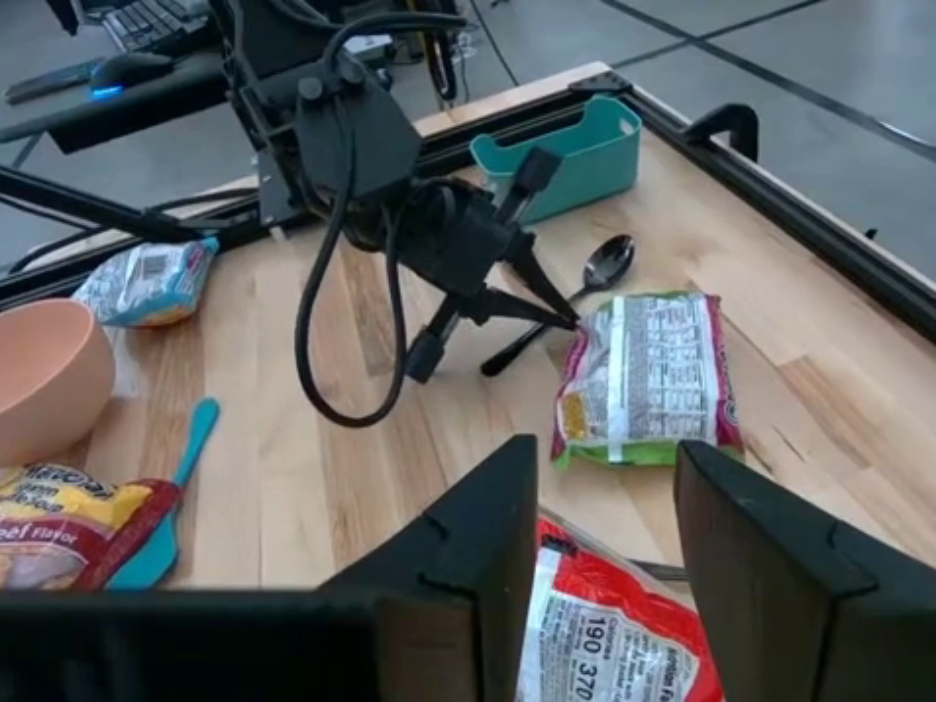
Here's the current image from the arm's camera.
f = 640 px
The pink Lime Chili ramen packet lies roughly 26.8 cm from the fingertips.
